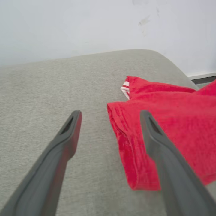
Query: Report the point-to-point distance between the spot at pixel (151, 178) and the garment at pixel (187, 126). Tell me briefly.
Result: Just about 0.089 m.
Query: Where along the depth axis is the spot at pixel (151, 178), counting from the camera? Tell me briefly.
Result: 0.145 m or so.
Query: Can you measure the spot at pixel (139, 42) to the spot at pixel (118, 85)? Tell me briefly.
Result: 0.400 m
